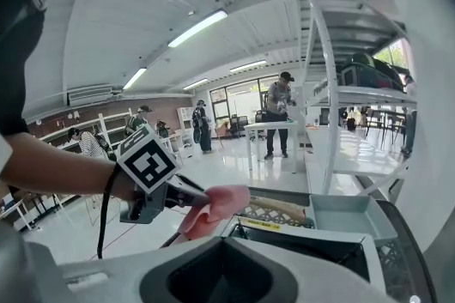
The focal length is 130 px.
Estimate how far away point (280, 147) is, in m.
3.178
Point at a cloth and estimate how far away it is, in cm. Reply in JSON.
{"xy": [216, 205], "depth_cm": 26.9}
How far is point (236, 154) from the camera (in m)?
3.311
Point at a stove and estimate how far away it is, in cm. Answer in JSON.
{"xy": [309, 248], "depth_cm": 15.4}
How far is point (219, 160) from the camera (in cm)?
308.3
